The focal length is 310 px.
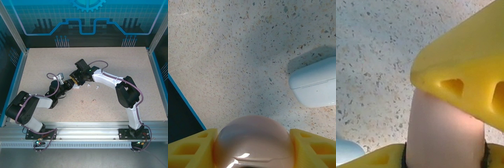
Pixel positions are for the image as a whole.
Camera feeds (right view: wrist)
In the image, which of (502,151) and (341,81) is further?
(341,81)

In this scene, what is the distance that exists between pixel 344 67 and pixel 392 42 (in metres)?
0.058

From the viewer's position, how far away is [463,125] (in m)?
0.077

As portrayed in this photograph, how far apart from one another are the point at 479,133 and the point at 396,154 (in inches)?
0.90

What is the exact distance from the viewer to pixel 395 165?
80 millimetres

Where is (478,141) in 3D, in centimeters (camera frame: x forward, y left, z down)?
(7.9, -1.5, 1.5)

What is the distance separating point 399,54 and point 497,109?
0.631ft

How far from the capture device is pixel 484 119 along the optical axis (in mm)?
71

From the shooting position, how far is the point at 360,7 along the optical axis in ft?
0.769

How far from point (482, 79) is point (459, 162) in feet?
0.078

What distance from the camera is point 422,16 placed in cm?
29.8

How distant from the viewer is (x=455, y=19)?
35.3 cm

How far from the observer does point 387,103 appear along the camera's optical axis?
0.229 metres

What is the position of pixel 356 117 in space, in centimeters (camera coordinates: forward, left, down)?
(20.4, 4.1, 2.1)

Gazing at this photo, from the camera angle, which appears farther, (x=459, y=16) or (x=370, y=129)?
(x=459, y=16)

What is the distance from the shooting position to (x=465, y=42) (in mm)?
72

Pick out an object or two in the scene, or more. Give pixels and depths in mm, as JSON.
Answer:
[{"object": "pink case", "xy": [443, 153], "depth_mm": 77}]

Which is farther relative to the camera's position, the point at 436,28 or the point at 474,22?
the point at 436,28
